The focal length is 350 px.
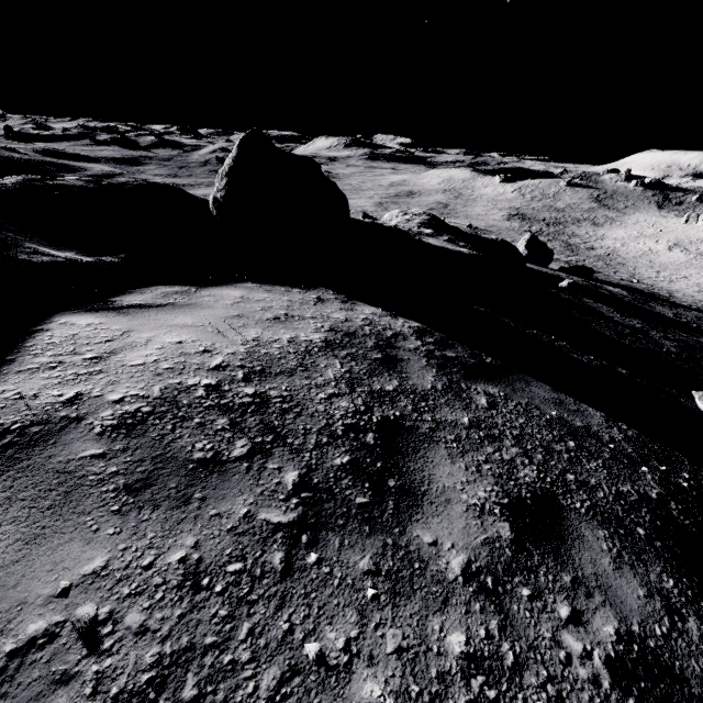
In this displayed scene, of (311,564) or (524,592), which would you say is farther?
(524,592)

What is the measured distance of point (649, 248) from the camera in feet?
204

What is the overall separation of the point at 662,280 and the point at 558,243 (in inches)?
871

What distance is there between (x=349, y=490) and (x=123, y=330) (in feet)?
8.33

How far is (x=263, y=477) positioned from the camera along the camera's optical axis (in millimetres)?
1932

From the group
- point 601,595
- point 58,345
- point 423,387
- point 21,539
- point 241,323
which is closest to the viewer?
point 21,539

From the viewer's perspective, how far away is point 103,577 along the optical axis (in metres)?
1.30

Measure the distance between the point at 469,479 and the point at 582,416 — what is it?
8.26ft

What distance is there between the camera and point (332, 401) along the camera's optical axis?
281 centimetres

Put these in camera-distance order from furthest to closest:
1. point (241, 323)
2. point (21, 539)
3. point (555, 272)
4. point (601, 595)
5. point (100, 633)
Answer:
point (555, 272) > point (241, 323) > point (601, 595) > point (21, 539) > point (100, 633)

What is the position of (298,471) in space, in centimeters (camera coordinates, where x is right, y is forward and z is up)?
(-31, 204, -70)

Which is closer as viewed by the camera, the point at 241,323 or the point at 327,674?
the point at 327,674

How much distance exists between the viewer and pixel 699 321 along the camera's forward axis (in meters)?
23.0

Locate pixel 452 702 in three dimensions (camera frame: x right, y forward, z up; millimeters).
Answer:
(362, 1266, -1264)

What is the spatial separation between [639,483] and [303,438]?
3.02 metres

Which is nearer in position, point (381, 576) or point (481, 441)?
point (381, 576)

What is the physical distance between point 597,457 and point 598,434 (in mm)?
636

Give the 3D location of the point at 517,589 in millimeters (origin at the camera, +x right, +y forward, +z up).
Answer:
(834, 1762, -1192)

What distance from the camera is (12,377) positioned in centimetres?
222

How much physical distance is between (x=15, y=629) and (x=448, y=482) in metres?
2.10

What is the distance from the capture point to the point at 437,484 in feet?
7.50

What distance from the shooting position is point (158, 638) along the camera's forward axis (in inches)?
46.9

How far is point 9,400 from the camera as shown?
200cm
